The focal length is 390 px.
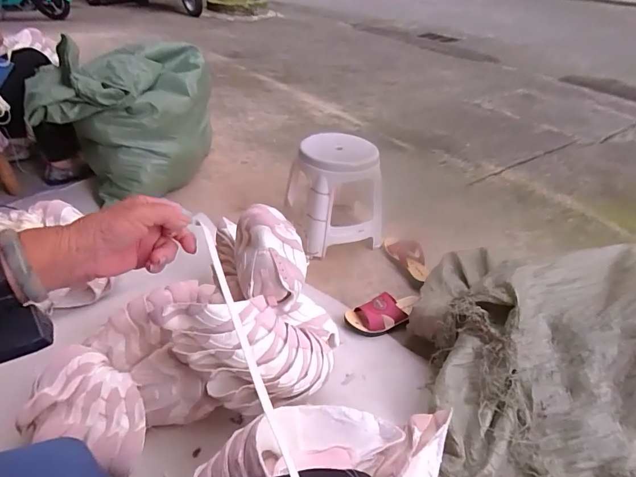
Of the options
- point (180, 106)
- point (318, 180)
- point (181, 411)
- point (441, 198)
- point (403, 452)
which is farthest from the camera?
point (441, 198)

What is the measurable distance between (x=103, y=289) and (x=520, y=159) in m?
1.930

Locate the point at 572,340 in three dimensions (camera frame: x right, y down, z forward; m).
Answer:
(0.519, 0.207, 0.801)

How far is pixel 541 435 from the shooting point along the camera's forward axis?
0.750 metres

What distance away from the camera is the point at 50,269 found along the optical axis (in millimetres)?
330

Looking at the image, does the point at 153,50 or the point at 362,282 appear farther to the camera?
the point at 153,50

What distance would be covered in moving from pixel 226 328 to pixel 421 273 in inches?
26.68

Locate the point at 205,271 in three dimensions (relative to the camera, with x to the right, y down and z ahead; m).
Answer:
(-0.301, 0.087, 1.044)

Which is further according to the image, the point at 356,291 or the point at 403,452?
the point at 356,291

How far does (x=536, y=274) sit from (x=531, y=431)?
31.9 cm

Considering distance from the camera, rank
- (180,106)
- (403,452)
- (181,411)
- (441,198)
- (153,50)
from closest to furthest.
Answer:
(403,452) → (181,411) → (180,106) → (153,50) → (441,198)

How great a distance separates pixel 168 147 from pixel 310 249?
598mm

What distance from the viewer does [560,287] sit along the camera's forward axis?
857 millimetres

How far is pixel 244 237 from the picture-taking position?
0.859m

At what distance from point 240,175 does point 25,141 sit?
2.729 ft

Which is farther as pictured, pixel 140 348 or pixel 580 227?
pixel 580 227

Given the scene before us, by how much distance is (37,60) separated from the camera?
1282mm

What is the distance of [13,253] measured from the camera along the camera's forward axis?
30.9 centimetres

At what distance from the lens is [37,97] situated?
1.089m

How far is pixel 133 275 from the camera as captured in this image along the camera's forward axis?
1.067 metres

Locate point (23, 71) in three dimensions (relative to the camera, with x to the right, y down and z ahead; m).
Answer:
(-0.951, -0.539, 1.266)

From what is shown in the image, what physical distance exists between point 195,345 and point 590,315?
2.608 feet

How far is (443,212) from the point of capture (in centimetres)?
158.7
